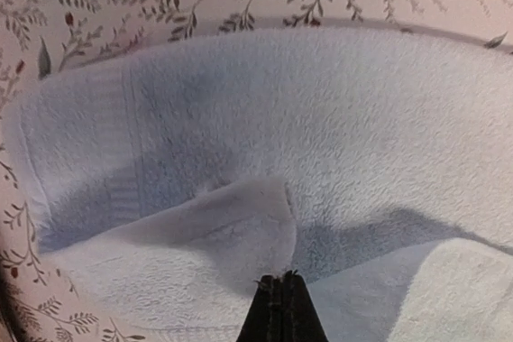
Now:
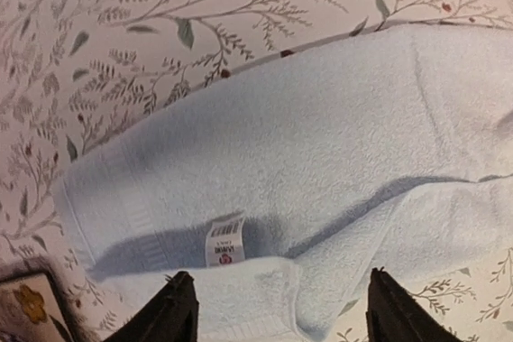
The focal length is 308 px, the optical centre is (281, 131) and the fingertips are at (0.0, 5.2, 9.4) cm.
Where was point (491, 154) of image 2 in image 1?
out of view
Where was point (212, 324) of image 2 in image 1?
out of view
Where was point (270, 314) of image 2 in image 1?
out of view
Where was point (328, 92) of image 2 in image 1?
[446, 103]
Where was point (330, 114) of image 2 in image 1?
[438, 132]
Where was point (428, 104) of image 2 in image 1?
out of view
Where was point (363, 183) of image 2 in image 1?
[442, 234]
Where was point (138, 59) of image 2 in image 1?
out of view
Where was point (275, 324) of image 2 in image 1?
out of view
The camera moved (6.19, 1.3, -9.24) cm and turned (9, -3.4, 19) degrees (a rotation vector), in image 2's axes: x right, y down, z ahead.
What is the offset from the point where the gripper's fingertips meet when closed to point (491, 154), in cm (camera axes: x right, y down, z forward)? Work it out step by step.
Same point in image 1: out of view, so can't triangulate
Depth ≈ 24.1 cm
Right of the camera ≈ 19.7 cm
Down from the camera ≈ 2.1 cm
From the fingertips = (right, down, depth) - fingertips = (19.7, 2.1, 24.1) - (0.0, 5.2, 9.4) = (19.7, -3.1, 14.7) cm
If I closed now, would that point be between the fingertips? no
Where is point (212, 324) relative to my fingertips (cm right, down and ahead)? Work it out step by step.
Same point in image 1: out of view, so can't triangulate
Depth ≈ 19.1 cm
Right of the camera ≈ -5.0 cm
Down from the camera ≈ 14.0 cm
From the fingertips = (right, down, depth) - fingertips = (-5.0, 14.0, 19.1) - (0.0, 5.2, 9.4) = (-5.0, 8.8, 9.7) cm
If I closed now, would that point be between the fingertips? no
